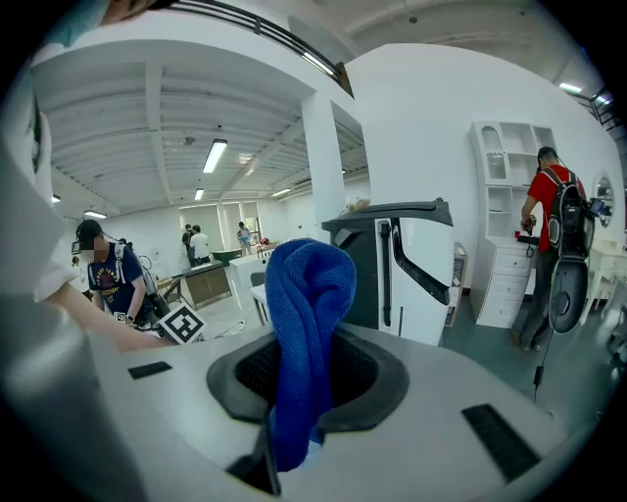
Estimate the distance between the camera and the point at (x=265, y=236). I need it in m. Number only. 4.76
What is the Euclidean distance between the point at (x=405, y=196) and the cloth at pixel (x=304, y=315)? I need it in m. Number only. 2.02
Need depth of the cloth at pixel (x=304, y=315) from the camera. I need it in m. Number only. 0.08
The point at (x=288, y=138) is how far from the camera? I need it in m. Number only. 2.07
